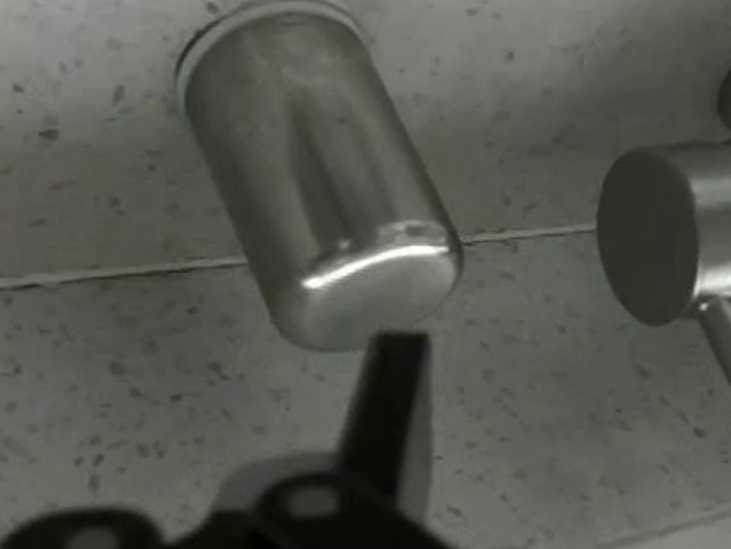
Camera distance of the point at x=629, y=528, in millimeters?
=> 316
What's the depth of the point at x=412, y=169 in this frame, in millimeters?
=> 257
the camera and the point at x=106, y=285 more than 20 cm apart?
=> yes
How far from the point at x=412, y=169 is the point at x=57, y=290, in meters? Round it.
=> 0.10
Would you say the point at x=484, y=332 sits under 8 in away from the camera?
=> no
